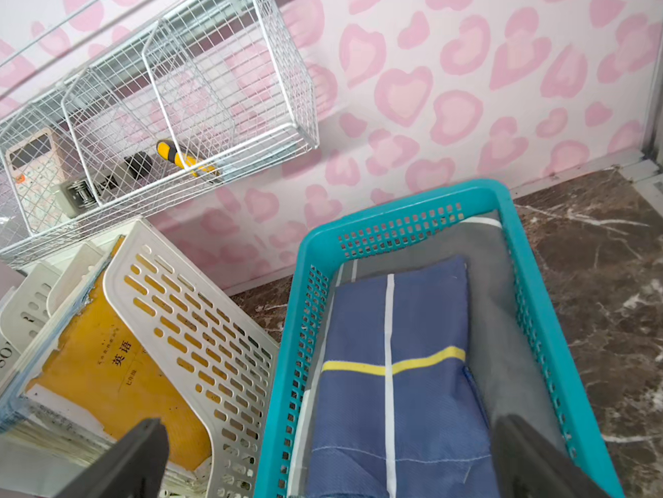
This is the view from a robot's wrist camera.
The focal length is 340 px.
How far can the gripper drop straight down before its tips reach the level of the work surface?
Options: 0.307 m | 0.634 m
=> 0.307 m
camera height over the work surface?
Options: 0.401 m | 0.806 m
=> 0.401 m
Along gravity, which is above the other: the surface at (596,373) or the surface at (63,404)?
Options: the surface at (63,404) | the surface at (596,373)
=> the surface at (63,404)
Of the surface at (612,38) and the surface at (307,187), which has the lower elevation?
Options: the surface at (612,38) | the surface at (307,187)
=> the surface at (307,187)
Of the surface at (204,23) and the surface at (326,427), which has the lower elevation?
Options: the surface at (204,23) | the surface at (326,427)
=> the surface at (326,427)
